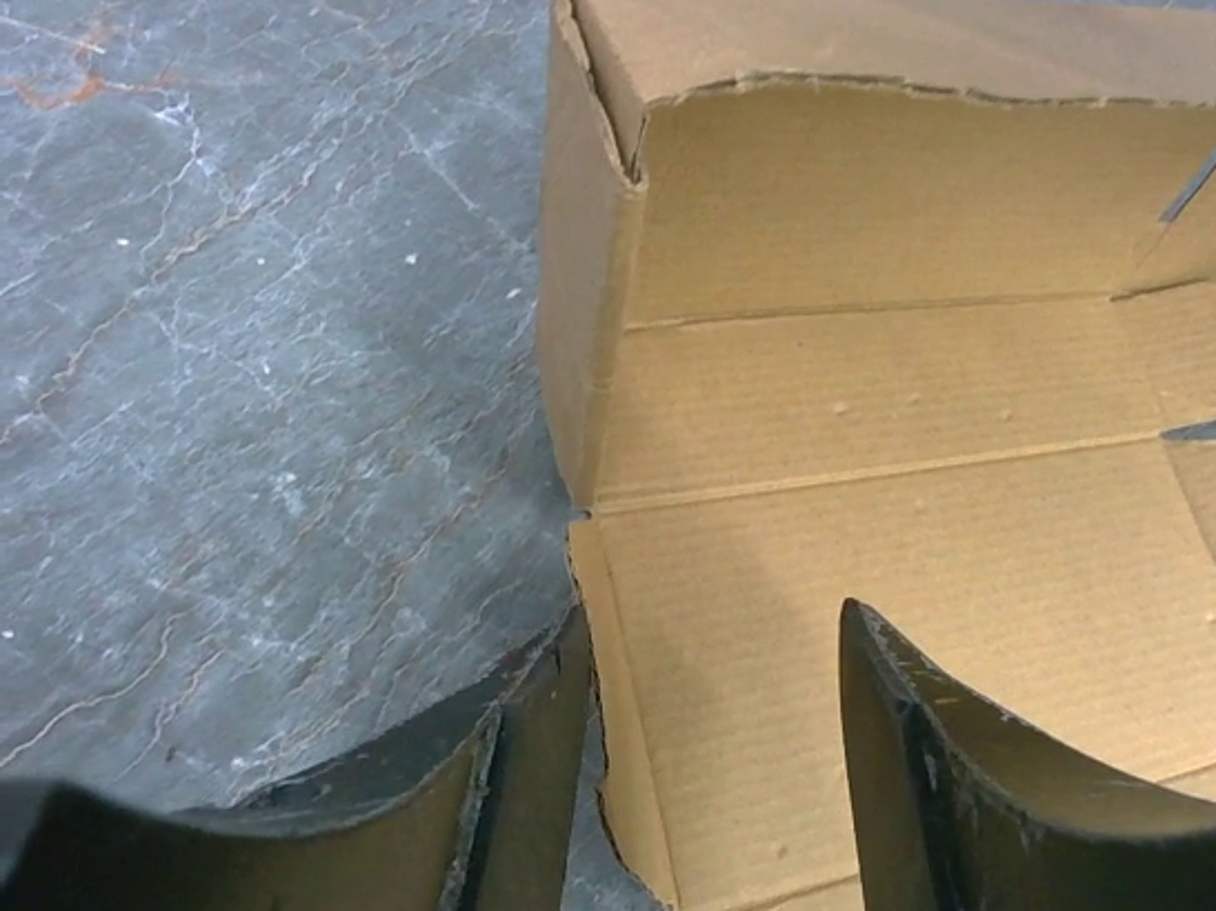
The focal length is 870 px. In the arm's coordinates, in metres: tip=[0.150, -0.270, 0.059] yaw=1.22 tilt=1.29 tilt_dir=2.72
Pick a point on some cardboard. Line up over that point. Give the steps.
Cardboard: at (896, 256)
Going straight down, the gripper lands at: (660, 693)
Error right in the image ≈ 0.055 m
Error up in the image ≈ 0.114 m
Image right, in the arm's axes = (cos(yaw), sin(yaw)) = (cos(1.22), sin(1.22)) = (0.344, 0.939)
Image up, in the arm's axes = (-sin(yaw), cos(yaw)) = (-0.939, 0.344)
Move = error right × image right + error up × image up = 0.055 × (0.344, 0.939) + 0.114 × (-0.939, 0.344) = (-0.088, 0.091) m
Goal = tip + move = (0.150, -0.270) + (-0.088, 0.091) = (0.062, -0.179) m
Length of the move = √((-0.088)² + 0.091²) = 0.127 m
Lined up already (within 0.02 m)? 0.127 ≥ 0.02, so no
